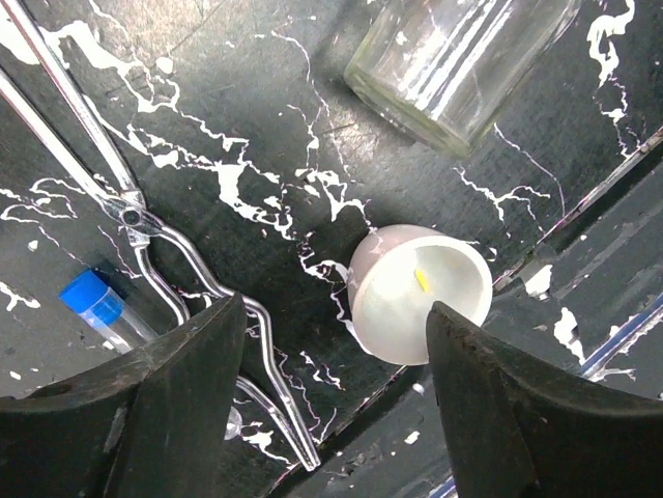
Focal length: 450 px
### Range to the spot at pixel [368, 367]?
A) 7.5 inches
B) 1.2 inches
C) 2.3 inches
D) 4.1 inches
A

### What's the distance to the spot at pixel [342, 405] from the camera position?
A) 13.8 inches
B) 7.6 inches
B

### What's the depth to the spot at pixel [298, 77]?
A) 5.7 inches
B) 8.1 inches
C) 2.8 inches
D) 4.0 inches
A

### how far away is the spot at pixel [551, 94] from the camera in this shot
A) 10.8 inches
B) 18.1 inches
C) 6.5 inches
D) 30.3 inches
C

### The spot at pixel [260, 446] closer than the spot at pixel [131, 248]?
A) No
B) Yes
A

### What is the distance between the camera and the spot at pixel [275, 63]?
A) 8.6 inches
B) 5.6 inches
B

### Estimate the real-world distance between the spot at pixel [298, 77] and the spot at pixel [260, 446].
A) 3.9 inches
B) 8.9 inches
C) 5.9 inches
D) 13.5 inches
C

